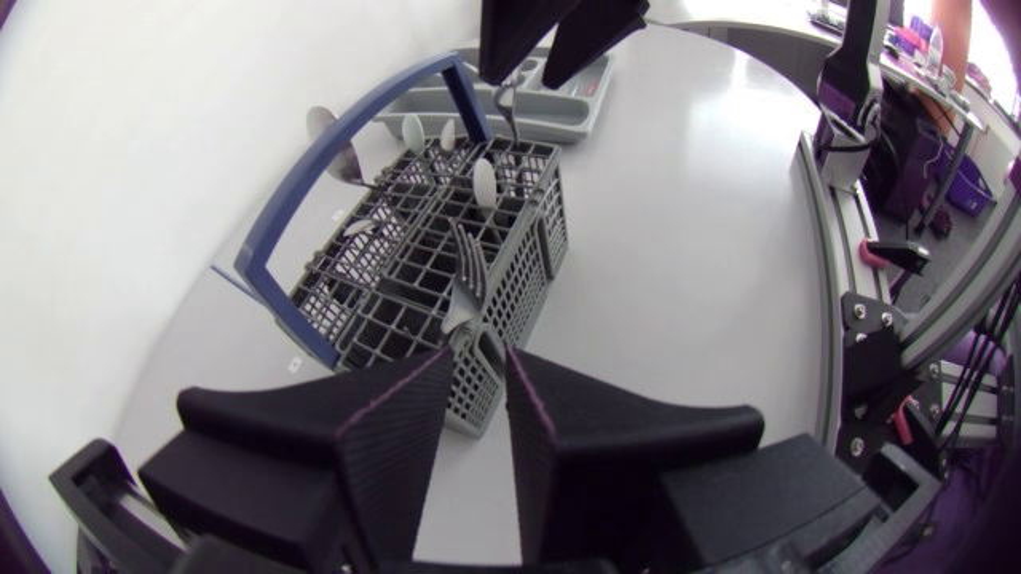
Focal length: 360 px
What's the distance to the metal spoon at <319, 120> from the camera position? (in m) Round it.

Roughly 0.18 m

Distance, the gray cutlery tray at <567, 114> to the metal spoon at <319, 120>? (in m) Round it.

Roughly 0.40 m

